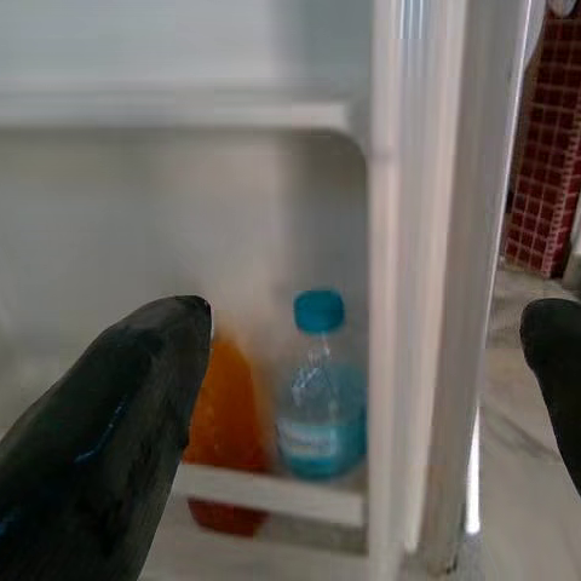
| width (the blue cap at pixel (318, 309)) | 26 mm |
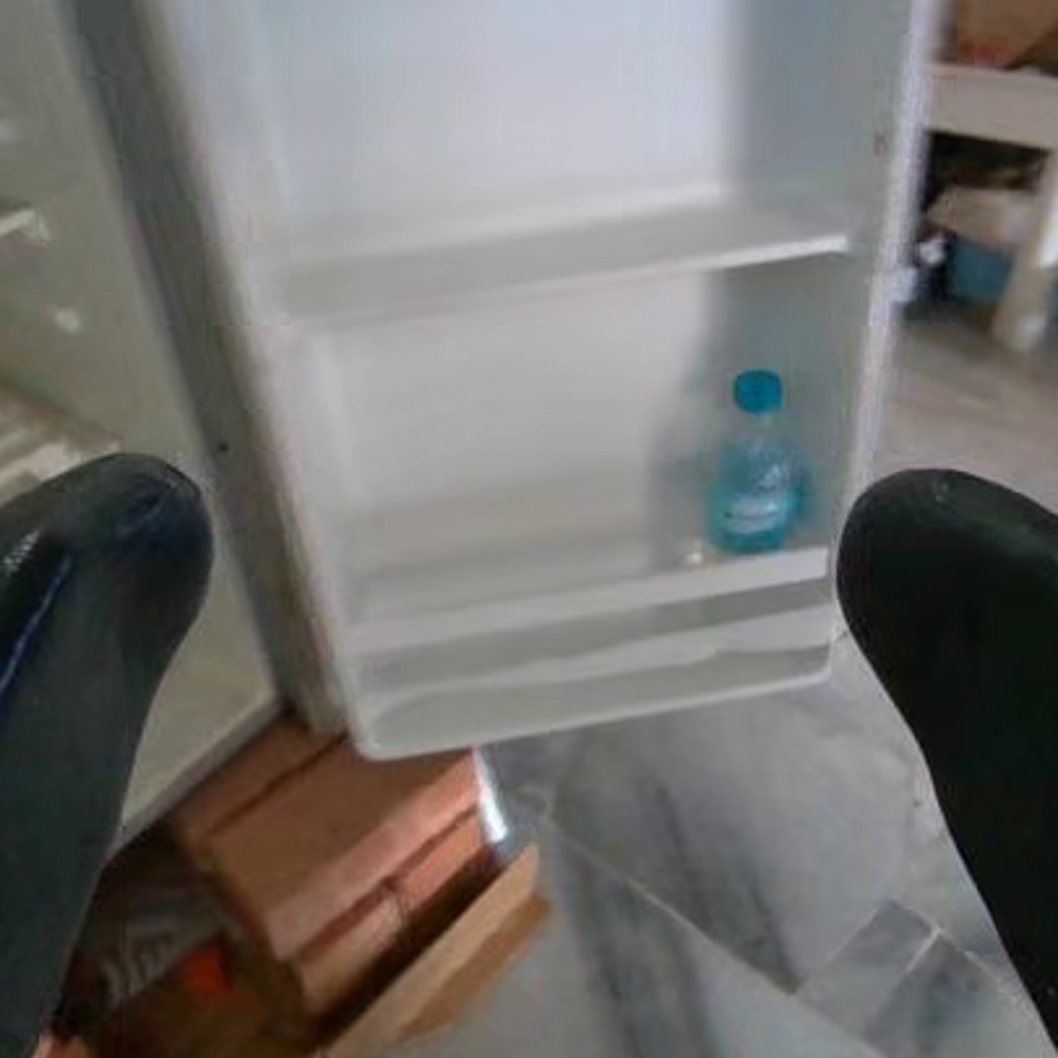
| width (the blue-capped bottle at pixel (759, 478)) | 56 mm |
